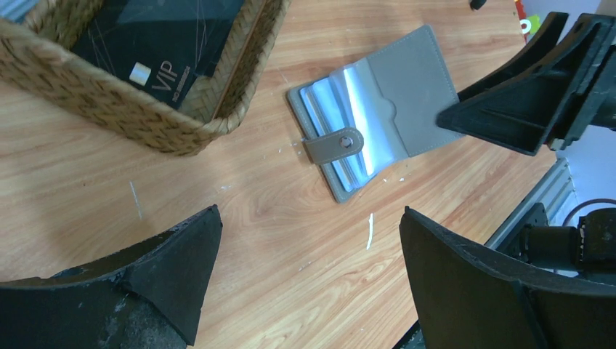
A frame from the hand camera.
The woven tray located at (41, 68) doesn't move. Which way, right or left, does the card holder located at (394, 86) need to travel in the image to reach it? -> left
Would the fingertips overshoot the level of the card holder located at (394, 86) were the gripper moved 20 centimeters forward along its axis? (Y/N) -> Y
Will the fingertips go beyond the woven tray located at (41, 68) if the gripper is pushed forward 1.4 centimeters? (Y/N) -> N
